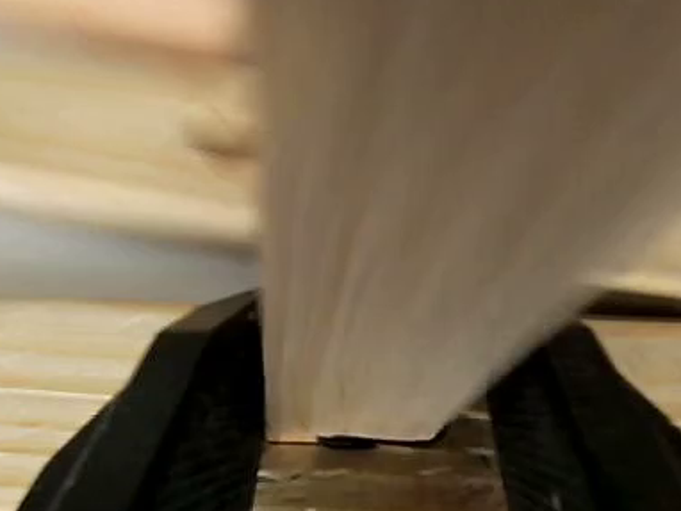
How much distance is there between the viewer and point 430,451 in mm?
85

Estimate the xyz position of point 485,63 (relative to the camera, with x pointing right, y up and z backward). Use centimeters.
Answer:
(1.2, 1.6, -4.4)

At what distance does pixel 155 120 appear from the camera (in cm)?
11.2

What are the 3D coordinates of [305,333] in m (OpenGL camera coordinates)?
(-0.004, -0.009, -0.063)

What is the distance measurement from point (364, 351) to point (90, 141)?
79mm

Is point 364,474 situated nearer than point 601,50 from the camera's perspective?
No

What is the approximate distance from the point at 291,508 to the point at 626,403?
0.166 feet

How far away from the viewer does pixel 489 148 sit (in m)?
0.048

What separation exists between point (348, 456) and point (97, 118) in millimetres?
83

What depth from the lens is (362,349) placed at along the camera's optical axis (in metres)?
0.063

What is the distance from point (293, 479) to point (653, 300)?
69 millimetres

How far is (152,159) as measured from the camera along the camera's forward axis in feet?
0.357

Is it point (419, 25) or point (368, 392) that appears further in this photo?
point (368, 392)

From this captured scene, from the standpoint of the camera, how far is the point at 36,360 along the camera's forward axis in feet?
0.314

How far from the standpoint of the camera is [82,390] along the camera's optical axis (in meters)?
0.094

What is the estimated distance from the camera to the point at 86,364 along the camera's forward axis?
95mm

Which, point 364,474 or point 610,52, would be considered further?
point 364,474

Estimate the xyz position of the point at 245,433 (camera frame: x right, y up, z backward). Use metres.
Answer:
(-0.013, -0.025, -0.074)

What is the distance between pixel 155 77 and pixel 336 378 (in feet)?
0.264

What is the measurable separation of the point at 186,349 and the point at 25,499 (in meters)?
0.022

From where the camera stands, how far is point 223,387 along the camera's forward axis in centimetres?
6.8
